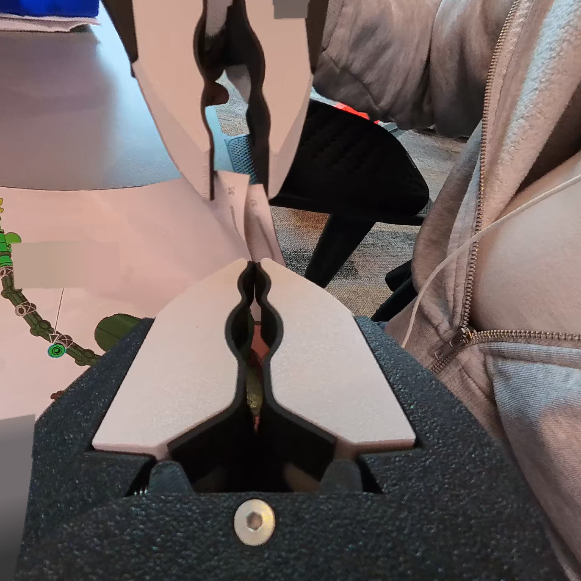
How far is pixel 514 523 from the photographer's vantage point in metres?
0.057

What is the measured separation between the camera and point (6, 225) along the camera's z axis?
156mm

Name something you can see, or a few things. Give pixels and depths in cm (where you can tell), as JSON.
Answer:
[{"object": "black chair", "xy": [354, 165], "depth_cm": 29.6}, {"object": "grey hoodie", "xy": [508, 143], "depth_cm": 21.6}, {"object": "open instruction booklet", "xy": [112, 231]}]

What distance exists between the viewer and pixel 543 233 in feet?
0.640

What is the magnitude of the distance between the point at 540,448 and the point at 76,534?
0.618 feet

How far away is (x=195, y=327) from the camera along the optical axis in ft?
0.296

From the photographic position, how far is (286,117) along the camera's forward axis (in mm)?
147

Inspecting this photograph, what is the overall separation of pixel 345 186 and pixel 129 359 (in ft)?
0.793

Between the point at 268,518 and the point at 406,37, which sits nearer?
the point at 268,518

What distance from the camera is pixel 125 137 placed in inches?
8.83

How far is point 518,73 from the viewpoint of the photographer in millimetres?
220

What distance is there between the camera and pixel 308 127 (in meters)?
0.295

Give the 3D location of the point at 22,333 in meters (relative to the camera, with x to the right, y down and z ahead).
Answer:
(-0.117, 0.018, 0.135)

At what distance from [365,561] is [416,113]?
0.393 meters

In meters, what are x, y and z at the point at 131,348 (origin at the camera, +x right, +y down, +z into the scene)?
(-0.041, 0.014, 0.082)
